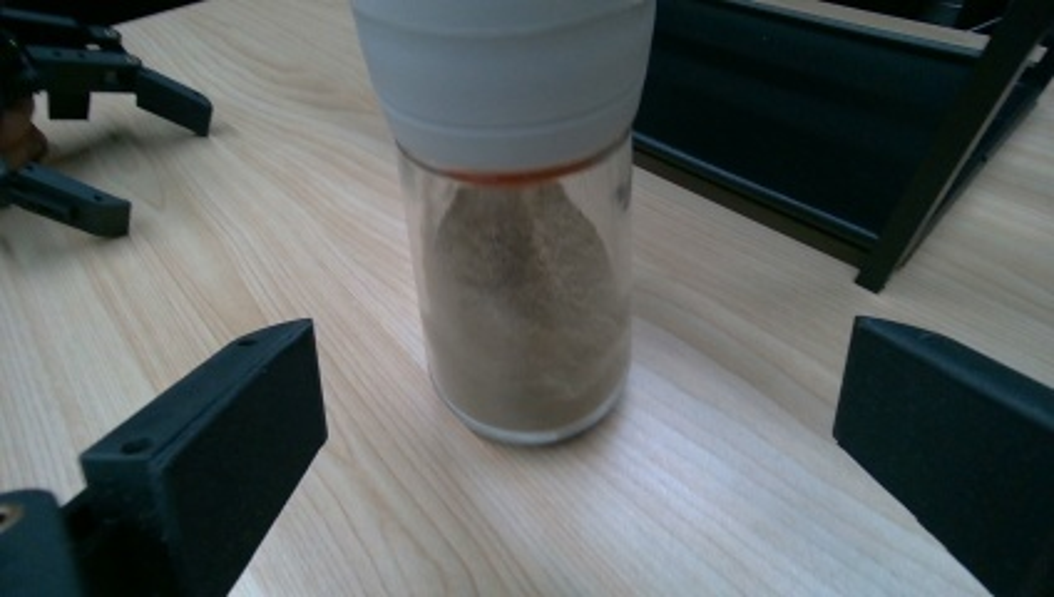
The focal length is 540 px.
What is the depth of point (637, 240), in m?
0.253
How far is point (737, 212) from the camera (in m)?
0.263
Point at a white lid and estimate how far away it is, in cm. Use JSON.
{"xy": [505, 78], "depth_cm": 10.8}
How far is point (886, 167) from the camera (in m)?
0.255
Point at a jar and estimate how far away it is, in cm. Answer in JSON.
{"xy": [518, 232], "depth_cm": 13.4}
